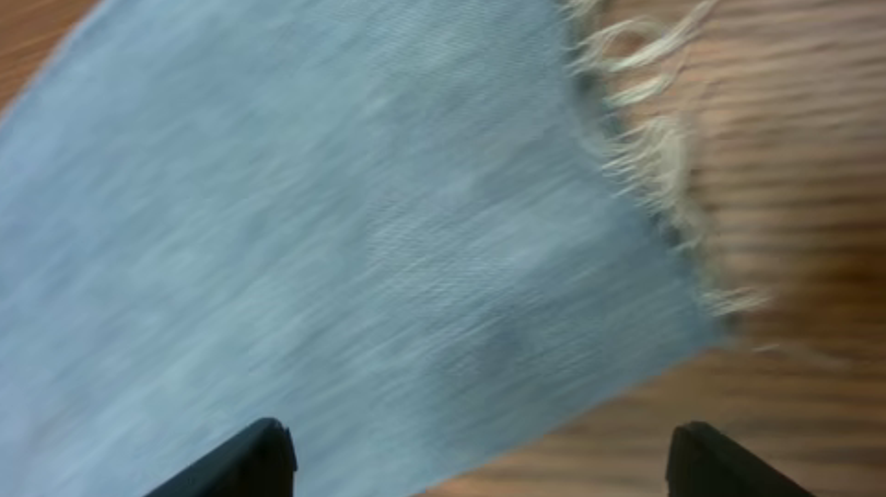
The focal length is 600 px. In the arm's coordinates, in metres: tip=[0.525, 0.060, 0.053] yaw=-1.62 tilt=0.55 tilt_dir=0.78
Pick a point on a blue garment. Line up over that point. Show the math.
Blue garment: at (282, 218)
Going straight down, the gripper lands at: (576, 361)
Error right in the image ~ -0.095 m
Error up in the image ~ 0.033 m
Image right, in the arm's axes = (cos(yaw), sin(yaw)) = (cos(-1.62), sin(-1.62)) = (-0.049, -0.999)
Image up, in the arm's axes = (-sin(yaw), cos(yaw)) = (0.999, -0.049)
Move = error right * image right + error up * image up = -0.095 * (-0.049, -0.999) + 0.033 * (0.999, -0.049) = (0.038, 0.093) m
Target = tip + move = (0.525, 0.060) + (0.038, 0.093) = (0.563, 0.153) m
Distance to move = sqrt(0.038**2 + 0.093**2) = 0.100 m
Lined up to begin with (within 0.02 m)? 0.100 >= 0.02, so no
